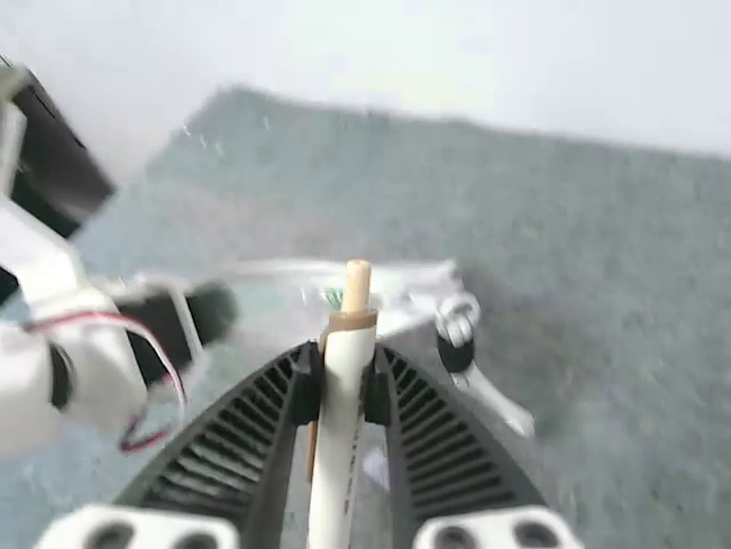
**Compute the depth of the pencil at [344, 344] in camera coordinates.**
~12.5 cm

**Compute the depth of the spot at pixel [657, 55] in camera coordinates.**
~47.8 cm

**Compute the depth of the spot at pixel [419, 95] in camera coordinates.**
~64.6 cm

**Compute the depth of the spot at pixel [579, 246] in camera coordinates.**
~47.8 cm

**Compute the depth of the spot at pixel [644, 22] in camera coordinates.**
~46.1 cm

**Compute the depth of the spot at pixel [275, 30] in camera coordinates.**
~68.1 cm

